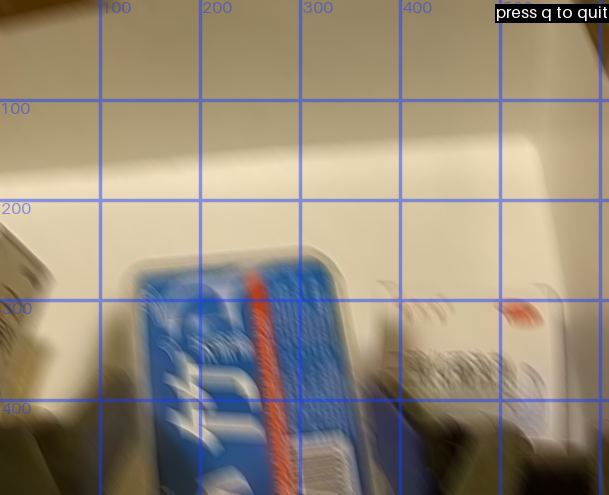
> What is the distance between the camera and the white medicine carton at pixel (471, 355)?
21.7 centimetres
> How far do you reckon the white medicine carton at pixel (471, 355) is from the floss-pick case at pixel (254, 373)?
10.6 centimetres
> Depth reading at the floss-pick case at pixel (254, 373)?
13.5 centimetres
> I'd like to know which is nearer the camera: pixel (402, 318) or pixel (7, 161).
pixel (402, 318)
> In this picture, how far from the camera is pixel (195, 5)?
25.5 centimetres
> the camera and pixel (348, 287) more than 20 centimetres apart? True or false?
true
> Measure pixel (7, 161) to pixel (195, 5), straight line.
15.7 centimetres
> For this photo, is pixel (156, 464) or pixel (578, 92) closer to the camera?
pixel (156, 464)
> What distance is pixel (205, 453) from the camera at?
12.6 centimetres
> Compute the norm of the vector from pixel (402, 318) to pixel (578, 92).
10.5 centimetres
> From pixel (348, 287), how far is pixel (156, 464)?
17.0 centimetres
